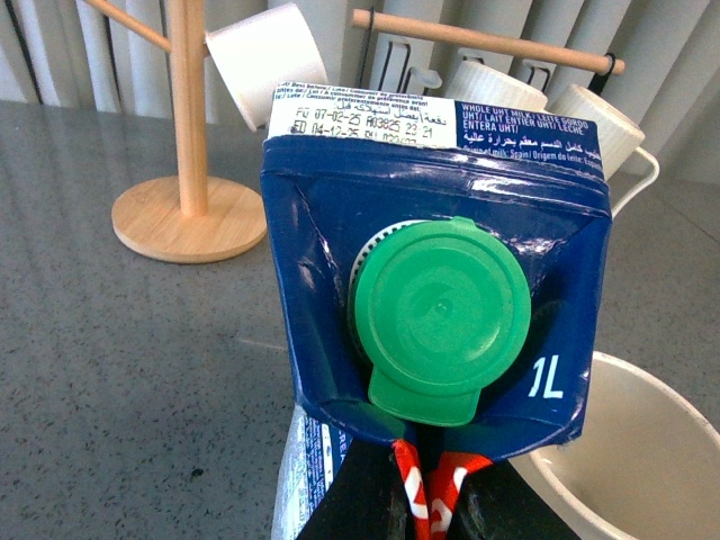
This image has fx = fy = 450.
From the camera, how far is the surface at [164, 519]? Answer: The camera is 20.3 centimeters from the surface at [164, 519].
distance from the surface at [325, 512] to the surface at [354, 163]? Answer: About 6.0 centimeters, straight-line.
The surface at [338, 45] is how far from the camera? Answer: About 52.7 centimeters from the camera.
